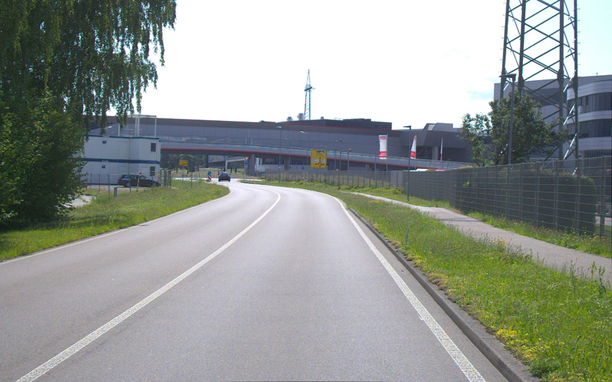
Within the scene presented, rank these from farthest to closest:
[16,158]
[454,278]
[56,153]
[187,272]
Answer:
[56,153]
[16,158]
[187,272]
[454,278]

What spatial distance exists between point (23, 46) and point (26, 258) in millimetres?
11824

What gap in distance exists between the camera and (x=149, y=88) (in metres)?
42.1

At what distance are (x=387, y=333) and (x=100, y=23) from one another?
3001 centimetres

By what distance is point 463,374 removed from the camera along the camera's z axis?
27.3ft

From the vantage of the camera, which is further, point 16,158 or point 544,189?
point 544,189

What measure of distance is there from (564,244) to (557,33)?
1638 inches

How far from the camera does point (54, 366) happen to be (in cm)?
858

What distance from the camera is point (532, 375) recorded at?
7.73 meters

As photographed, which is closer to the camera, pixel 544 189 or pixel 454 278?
pixel 454 278

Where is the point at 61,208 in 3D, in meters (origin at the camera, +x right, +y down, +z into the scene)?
(-6.85, 0.60, 30.87)

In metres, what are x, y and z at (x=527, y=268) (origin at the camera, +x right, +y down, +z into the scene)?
(3.15, 1.14, 15.42)

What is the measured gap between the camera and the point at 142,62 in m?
39.4

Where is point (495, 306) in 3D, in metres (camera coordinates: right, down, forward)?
(1.94, 1.21, 11.06)

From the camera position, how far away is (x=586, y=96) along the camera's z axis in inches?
2480

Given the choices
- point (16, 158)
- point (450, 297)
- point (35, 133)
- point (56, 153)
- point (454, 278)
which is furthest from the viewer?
point (56, 153)

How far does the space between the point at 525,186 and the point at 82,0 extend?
1446cm

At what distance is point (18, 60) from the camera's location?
29.9m

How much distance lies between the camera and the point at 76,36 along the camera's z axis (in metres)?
35.6

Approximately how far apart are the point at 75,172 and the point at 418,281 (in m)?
17.6

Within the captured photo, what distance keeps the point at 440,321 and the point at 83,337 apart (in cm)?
368

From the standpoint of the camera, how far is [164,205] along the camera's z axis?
4298 centimetres

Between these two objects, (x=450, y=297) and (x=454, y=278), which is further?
(x=454, y=278)
